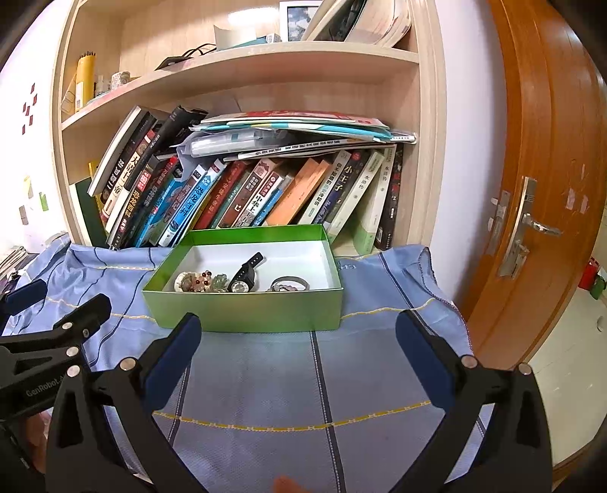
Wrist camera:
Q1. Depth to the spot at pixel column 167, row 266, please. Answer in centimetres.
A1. I'd say 35 cm.

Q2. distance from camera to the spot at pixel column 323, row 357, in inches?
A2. Looks like 11 in.

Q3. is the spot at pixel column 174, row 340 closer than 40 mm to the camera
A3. Nope.

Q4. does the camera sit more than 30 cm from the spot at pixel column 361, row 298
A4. Yep.

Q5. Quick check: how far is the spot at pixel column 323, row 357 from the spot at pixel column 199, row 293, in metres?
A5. Straight line: 0.18 m.

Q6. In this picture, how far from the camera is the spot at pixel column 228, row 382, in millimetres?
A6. Looks like 236 mm.

